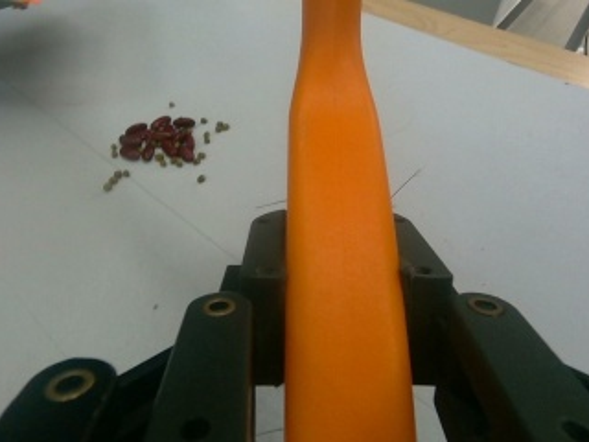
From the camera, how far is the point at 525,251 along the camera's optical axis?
9.15 inches

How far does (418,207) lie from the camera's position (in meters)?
0.252

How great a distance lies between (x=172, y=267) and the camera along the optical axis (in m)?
0.223

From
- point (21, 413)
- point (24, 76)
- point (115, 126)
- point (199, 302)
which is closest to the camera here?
point (21, 413)

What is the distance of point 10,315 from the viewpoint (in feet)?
0.669

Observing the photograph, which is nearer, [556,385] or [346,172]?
[556,385]

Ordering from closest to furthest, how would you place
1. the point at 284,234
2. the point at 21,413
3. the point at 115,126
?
the point at 21,413, the point at 284,234, the point at 115,126

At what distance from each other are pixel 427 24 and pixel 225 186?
324mm

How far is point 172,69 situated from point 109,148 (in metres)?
0.106

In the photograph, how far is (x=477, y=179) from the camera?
0.267m

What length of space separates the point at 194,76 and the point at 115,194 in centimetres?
13.8

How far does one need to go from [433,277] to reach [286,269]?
0.097 ft

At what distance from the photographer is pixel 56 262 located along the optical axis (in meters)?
0.225

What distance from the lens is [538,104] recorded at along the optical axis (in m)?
0.318

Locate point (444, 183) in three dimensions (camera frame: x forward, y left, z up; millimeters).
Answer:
(265, -99, 25)

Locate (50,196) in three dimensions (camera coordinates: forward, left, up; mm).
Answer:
(255, 157, 16)

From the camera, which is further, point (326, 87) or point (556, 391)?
point (326, 87)

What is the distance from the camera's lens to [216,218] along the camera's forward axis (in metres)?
0.245

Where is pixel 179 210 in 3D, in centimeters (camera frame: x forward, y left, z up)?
(24.9, 7.2, 0.6)

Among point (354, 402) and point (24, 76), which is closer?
point (354, 402)

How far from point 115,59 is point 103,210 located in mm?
179

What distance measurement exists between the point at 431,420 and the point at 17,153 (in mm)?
308

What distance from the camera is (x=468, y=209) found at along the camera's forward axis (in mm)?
251
